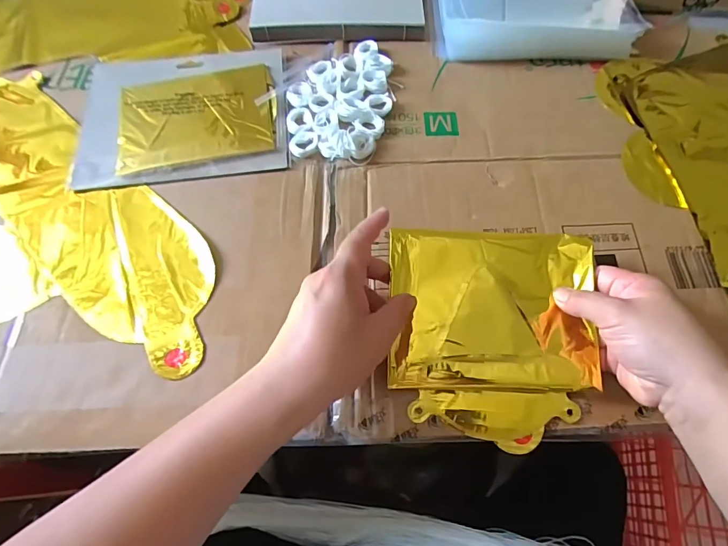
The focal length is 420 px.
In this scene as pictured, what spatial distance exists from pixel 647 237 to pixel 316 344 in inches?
11.98

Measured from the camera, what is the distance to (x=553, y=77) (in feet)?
1.467

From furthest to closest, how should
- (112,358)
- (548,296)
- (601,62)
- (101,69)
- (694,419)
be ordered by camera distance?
(101,69) → (601,62) → (112,358) → (548,296) → (694,419)

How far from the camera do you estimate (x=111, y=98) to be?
46.9 centimetres

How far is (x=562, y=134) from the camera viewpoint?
0.409 metres

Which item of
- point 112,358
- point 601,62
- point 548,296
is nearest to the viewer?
point 548,296

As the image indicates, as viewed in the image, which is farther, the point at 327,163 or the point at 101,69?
the point at 101,69

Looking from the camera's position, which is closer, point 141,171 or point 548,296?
point 548,296

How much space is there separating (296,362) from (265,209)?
18.7 centimetres

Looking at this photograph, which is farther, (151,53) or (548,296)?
(151,53)

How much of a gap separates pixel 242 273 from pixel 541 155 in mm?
299

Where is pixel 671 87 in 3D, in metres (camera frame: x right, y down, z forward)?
(0.326, -0.197, 0.416)

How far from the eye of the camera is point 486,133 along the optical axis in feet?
1.360

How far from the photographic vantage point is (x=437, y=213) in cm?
37.9

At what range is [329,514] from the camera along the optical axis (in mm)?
474

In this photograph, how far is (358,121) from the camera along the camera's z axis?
42.6 cm

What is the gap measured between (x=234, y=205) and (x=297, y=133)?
0.319 ft

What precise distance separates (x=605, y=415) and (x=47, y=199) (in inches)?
20.22

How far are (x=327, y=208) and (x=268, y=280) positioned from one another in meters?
0.085

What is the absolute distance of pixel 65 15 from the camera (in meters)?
0.542

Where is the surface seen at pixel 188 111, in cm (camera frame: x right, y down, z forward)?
(-17.6, -16.5, 45.3)

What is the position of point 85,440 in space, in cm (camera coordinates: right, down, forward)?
(-19.6, 11.9, 32.5)

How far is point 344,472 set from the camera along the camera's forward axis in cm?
99.8
